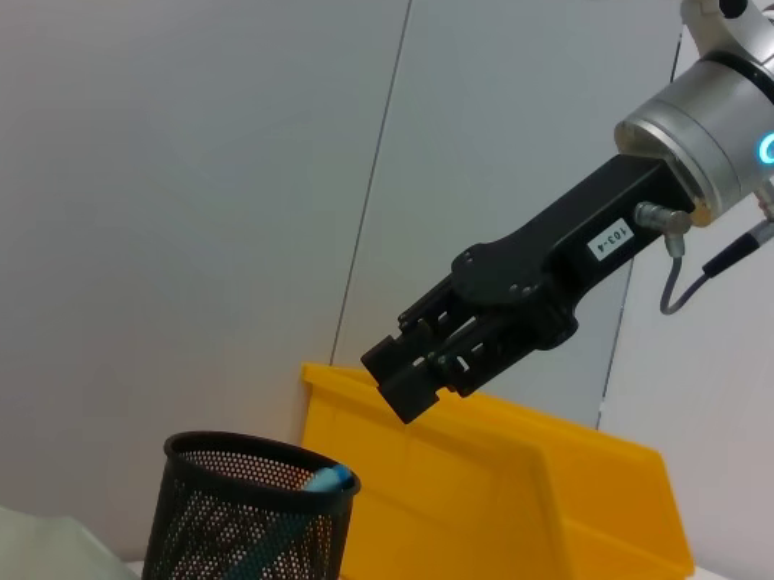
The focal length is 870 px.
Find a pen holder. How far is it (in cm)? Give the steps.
Position in the image: (237, 518)
Edge pixels: (159, 501), (347, 534)
Apparent size = sqrt((347 - 159)^2 + (534 - 501)^2) = 191 px
Actual size ≈ 7.4 cm
Distance = focal length * actual size / apparent size = 870 * 7.4 / 191 = 33.7 cm
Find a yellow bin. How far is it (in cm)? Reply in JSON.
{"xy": [493, 489], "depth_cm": 46.8}
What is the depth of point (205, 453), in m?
0.388
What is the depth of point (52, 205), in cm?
44.1
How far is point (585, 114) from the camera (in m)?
0.784
